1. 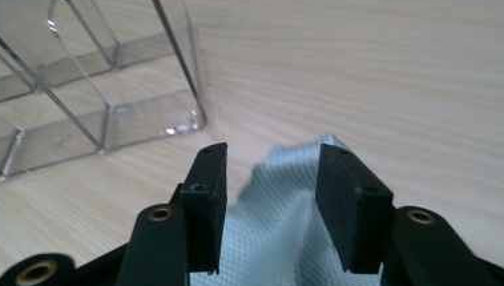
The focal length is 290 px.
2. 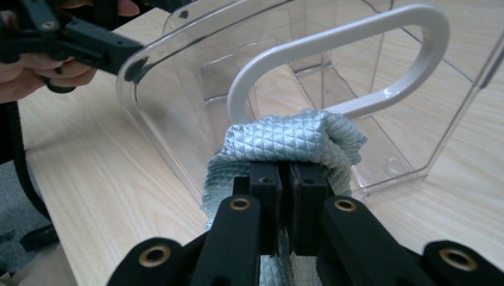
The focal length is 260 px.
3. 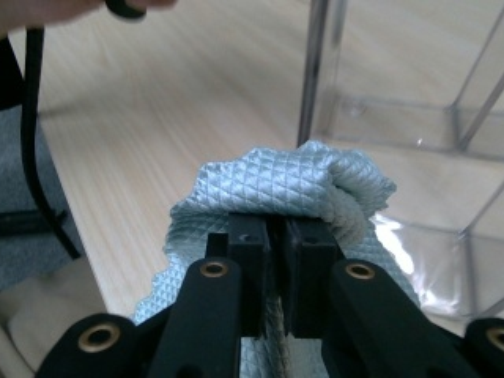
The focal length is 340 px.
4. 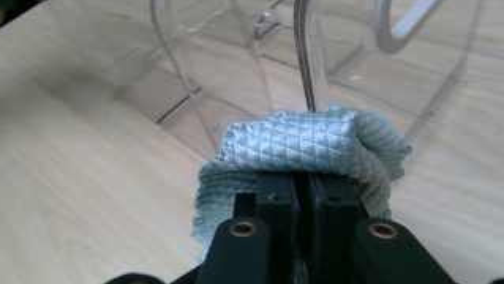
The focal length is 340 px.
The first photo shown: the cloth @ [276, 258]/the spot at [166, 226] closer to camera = The spot at [166, 226].
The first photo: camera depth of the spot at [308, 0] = 11.5 inches.
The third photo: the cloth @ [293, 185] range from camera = 3.4 inches.
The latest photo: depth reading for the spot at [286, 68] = 10.8 inches.
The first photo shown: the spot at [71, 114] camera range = 9.7 inches.
